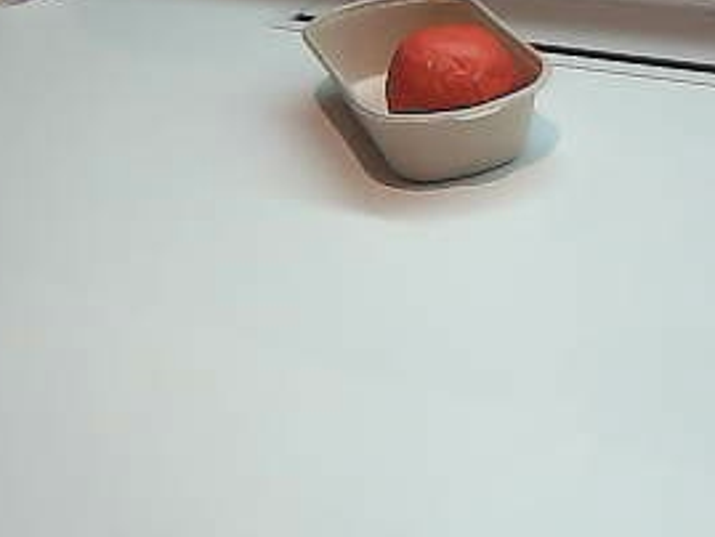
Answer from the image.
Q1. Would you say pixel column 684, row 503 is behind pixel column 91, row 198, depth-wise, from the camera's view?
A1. no

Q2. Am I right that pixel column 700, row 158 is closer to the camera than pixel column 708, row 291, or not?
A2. no

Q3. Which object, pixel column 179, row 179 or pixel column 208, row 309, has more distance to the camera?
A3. pixel column 179, row 179

